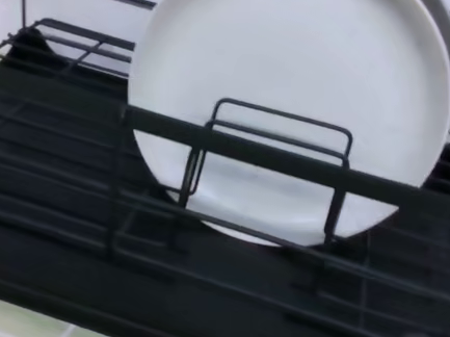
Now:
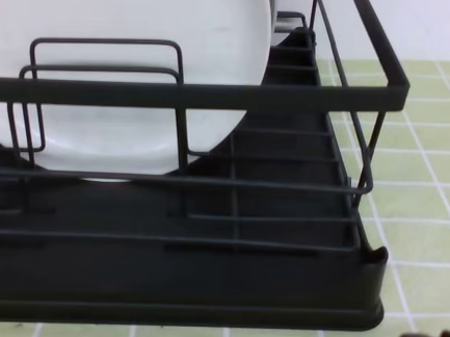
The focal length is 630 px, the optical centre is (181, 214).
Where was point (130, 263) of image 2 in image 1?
[251, 322]
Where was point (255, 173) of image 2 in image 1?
[386, 270]
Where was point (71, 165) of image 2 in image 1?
[212, 215]
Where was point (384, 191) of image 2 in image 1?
out of view
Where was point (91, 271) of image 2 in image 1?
[214, 319]
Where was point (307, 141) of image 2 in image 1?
[442, 254]
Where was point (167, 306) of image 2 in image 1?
out of view
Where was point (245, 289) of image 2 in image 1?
out of view
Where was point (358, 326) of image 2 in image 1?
out of view
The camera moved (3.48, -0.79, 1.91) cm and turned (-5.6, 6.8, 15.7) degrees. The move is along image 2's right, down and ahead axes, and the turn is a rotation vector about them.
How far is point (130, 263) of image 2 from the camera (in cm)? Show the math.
Same point in image 1: (251, 322)
Lens distortion: small
Without the rotation = (251, 322) rotated by (5.6, -6.8, -15.7) degrees = (194, 247)
Shift in x = 194 - 130 = 64 px
Pixels from centre = 194 - 181 = 13 px
Depth = (focal length * move right - pixels from centre * move ahead) / shift = (630 * 3.48 - 13 * 1.91) / 64 = (2192.4 - 24.83) / 64 = 2167.57 / 64 = 33.9 cm
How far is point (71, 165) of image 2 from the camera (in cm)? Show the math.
Same point in image 1: (212, 215)
Lens distortion: small
Without the rotation = (212, 215) rotated by (5.6, -6.8, -15.7) degrees = (129, 156)
Shift in x = 129 - 71 = 58 px
Pixels from centre = 129 - 181 = -52 px
Depth = (focal length * move right - pixels from centre * move ahead) / shift = (630 * 3.48 - (-52) * 1.91) / 58 = (2192.4 - (-99.32)) / 58 = 2291.72 / 58 = 39.5 cm
